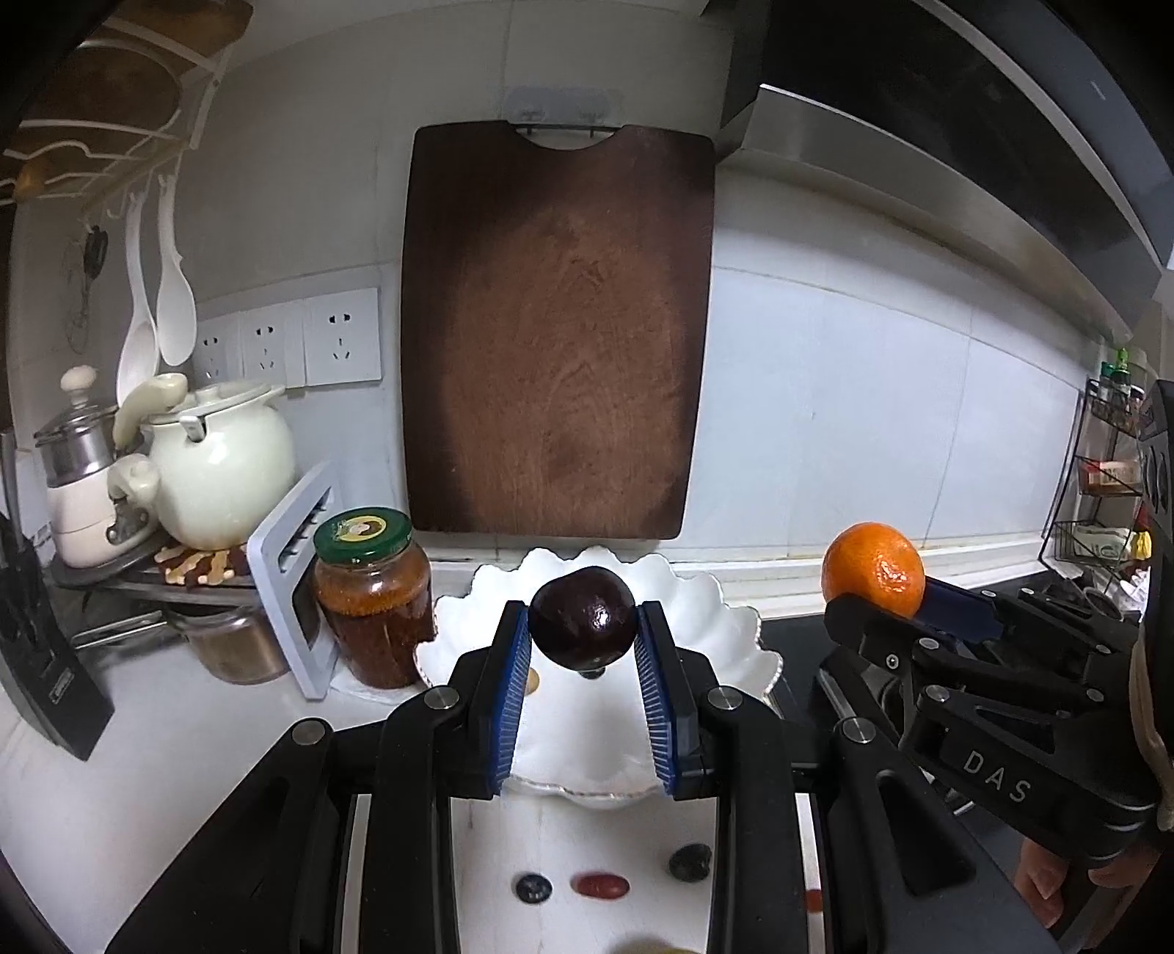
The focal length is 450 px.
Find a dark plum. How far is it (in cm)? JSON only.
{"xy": [582, 618], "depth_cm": 11.1}
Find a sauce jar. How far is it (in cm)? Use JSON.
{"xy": [372, 596], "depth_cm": 31.1}
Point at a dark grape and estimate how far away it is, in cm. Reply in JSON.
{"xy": [690, 861], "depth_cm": 20.8}
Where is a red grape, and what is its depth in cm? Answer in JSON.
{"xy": [600, 885], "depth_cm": 20.0}
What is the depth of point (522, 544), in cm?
47.6
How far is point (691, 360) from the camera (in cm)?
37.6
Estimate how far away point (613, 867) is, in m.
0.222
